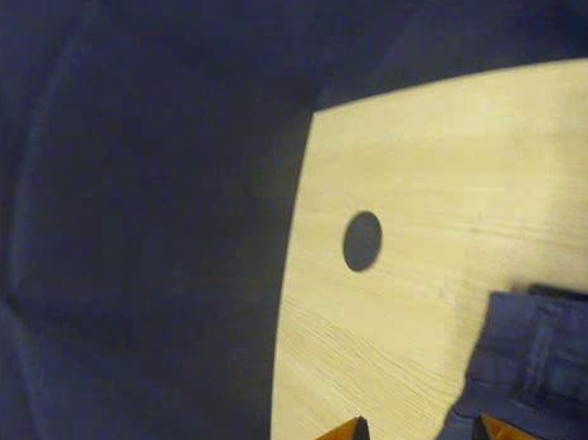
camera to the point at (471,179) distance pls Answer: 0.255 m from the camera.
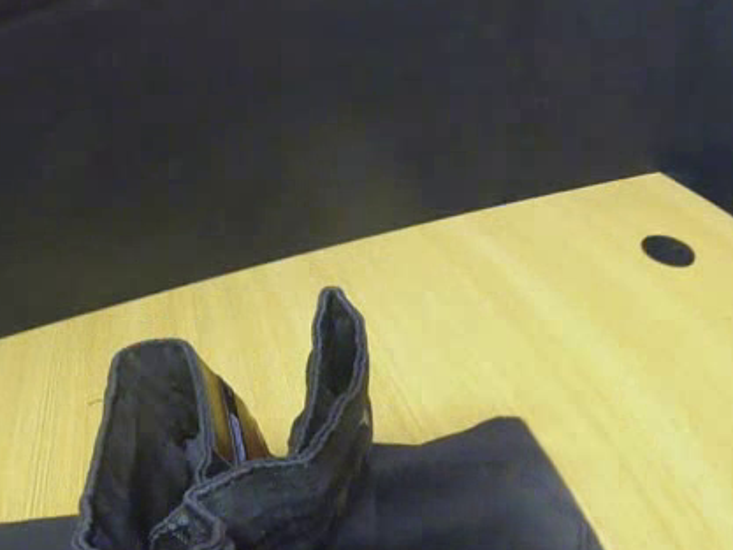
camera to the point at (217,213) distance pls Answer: 0.484 m from the camera.
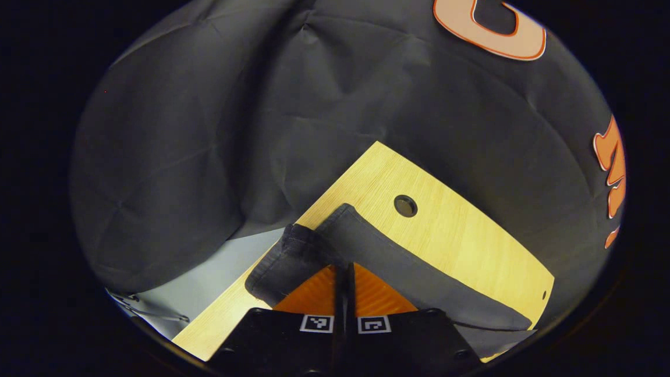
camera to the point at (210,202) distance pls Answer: 0.592 m from the camera.
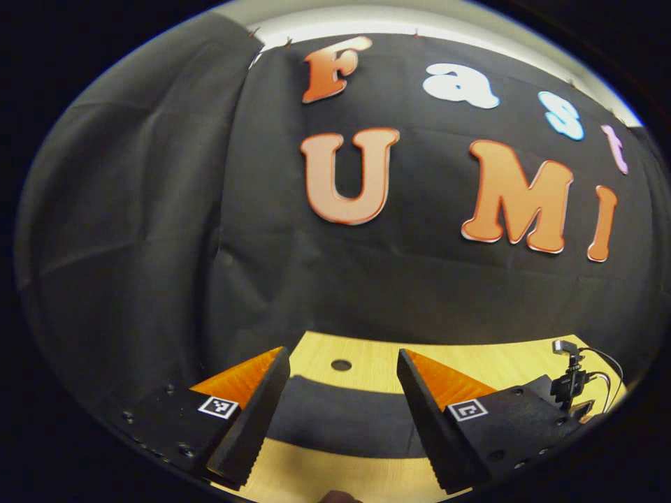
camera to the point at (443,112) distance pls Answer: 0.459 m from the camera.
